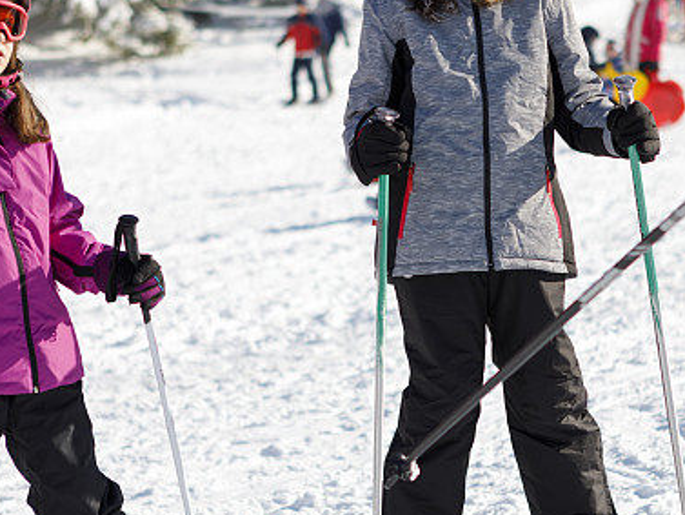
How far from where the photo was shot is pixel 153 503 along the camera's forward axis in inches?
175

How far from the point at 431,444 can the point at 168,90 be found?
16.6 meters

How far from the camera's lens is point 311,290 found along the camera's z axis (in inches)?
302

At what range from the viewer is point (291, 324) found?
7002 millimetres

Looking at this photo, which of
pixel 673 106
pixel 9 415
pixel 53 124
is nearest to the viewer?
pixel 9 415

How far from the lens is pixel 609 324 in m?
6.36

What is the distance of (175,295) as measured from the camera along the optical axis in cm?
773

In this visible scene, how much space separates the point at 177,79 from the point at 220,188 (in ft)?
29.3

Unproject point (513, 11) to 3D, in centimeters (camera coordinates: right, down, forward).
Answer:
(45, -65, 322)

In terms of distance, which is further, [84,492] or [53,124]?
[53,124]

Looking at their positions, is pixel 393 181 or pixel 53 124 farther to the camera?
pixel 53 124

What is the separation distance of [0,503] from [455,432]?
2.12 metres

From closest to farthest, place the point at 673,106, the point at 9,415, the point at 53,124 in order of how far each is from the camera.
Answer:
the point at 9,415 < the point at 673,106 < the point at 53,124

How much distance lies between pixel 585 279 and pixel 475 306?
4.27 metres

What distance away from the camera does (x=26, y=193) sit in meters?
3.06

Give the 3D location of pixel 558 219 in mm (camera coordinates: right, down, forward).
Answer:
(577, -102, 3246)

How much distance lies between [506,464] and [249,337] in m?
2.59

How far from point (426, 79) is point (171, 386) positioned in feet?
10.7

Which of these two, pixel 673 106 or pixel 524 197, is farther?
pixel 673 106

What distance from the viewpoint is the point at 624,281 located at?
23.1ft

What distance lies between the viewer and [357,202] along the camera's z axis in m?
10.4

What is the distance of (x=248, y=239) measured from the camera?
9.26 m

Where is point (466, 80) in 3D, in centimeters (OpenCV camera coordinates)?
(32, -46, 317)
